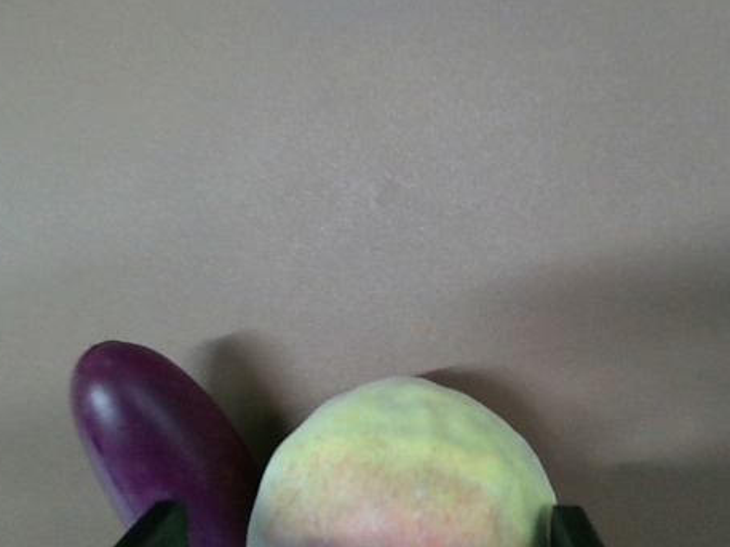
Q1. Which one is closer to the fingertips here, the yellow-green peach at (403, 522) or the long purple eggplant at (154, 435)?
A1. the yellow-green peach

